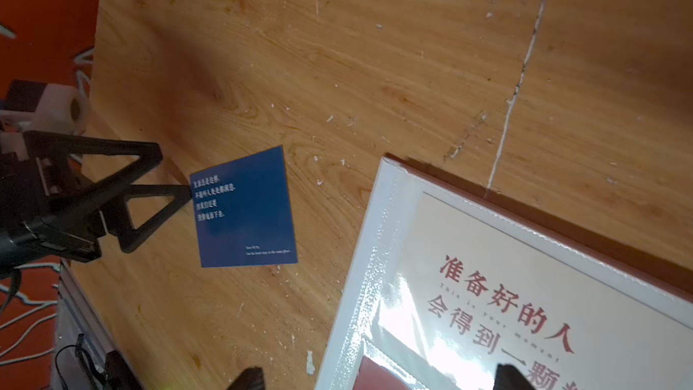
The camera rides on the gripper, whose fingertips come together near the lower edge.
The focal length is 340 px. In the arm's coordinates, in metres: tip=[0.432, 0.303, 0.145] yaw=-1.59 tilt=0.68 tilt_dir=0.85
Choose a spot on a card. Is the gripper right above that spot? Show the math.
Card: at (243, 213)
Where the gripper would land: (491, 281)
Error right in the image: about -0.235 m
Error up in the image: about 0.023 m
Image right, in the arm's axes = (cos(yaw), sin(yaw)) = (cos(-1.59), sin(-1.59)) = (-0.019, -1.000)
Image up, in the arm's axes = (-sin(yaw), cos(yaw)) = (1.000, -0.019)
Move = error right * image right + error up * image up = -0.235 * (-0.019, -1.000) + 0.023 * (1.000, -0.019) = (0.027, 0.235) m
Target = tip + move = (0.432, 0.303) + (0.027, 0.235) = (0.459, 0.538) m
Distance to move = sqrt(0.027^2 + 0.235^2) = 0.237 m
Lined up (within 0.02 m)? 0.237 >= 0.02, so no
